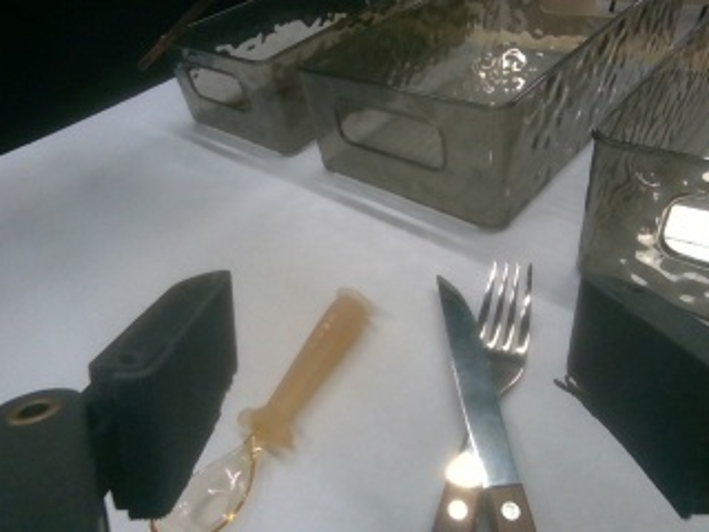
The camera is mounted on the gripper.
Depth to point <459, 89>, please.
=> The camera is 41.2 cm from point <459, 89>.
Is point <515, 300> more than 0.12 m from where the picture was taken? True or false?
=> true
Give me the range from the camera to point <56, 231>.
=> Around 36.1 cm.
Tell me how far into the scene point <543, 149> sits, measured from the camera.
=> Around 27.2 cm.
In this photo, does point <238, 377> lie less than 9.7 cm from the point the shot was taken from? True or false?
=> false
